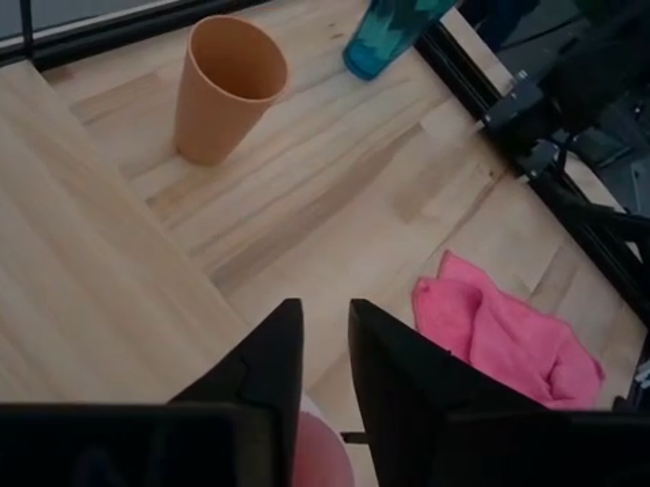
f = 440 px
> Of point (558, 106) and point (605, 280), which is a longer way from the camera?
Point (605, 280)
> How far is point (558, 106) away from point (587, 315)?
~0.309 m
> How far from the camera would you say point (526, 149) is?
~0.695 m
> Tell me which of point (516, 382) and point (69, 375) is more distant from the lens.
Point (516, 382)
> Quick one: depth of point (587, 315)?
~0.681 m
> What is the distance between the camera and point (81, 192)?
~0.327 m
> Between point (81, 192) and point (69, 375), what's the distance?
~0.138 m
